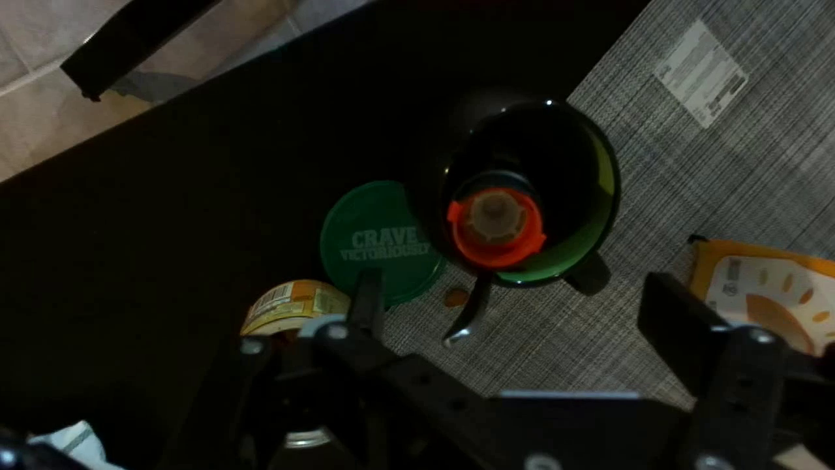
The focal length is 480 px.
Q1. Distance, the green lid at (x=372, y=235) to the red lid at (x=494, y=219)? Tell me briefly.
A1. Looks like 0.136m.

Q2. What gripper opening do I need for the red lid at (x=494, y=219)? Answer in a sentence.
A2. My estimate is 0.040m.

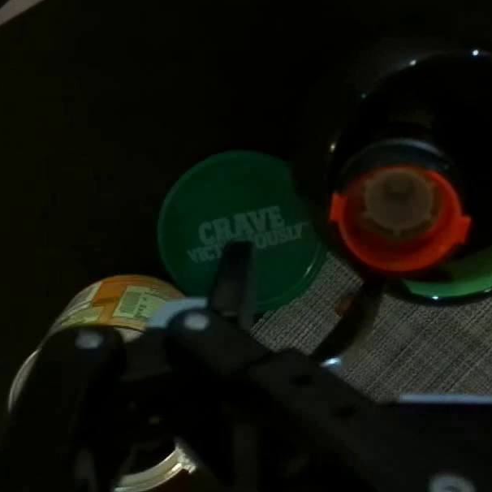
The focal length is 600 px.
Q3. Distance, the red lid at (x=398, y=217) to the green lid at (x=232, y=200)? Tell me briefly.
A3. Looks like 0.138m.

